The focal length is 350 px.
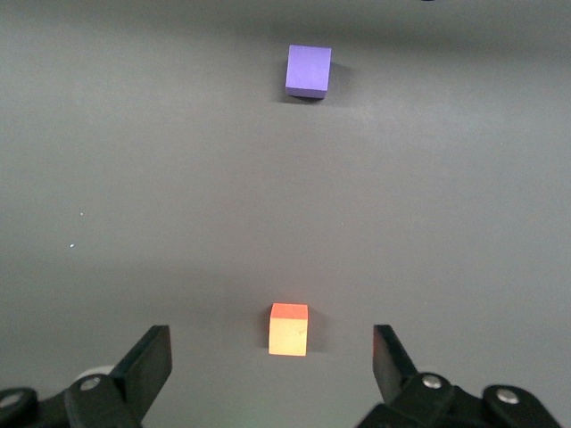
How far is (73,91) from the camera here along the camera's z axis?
1.880 feet

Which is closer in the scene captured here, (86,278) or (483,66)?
(483,66)

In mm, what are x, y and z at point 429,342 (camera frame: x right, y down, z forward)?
(250, 225, 604)

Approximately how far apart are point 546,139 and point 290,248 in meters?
0.451

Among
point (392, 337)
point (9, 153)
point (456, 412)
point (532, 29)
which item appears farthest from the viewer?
point (9, 153)

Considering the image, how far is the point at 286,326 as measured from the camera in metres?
0.549

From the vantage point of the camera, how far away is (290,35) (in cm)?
54.6

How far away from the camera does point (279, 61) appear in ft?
1.812

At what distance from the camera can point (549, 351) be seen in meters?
0.597

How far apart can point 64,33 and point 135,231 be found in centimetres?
34.4

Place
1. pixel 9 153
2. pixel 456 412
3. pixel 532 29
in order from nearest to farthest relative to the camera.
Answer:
pixel 456 412
pixel 532 29
pixel 9 153

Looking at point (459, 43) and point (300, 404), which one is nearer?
point (459, 43)

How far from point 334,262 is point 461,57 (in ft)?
1.270

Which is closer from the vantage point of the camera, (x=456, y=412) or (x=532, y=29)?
(x=456, y=412)

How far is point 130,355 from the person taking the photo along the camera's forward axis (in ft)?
0.406

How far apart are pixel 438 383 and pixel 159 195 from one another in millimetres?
562

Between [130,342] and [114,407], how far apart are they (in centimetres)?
62.0

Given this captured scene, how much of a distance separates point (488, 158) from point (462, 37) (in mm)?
195

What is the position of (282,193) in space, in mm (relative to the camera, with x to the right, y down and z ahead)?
(-9, -36, 581)

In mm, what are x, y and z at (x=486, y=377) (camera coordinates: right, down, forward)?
(354, 289, 609)

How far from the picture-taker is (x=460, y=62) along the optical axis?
21.28 inches

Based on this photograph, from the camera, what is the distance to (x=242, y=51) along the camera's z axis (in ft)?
1.812

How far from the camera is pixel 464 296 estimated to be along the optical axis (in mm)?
591
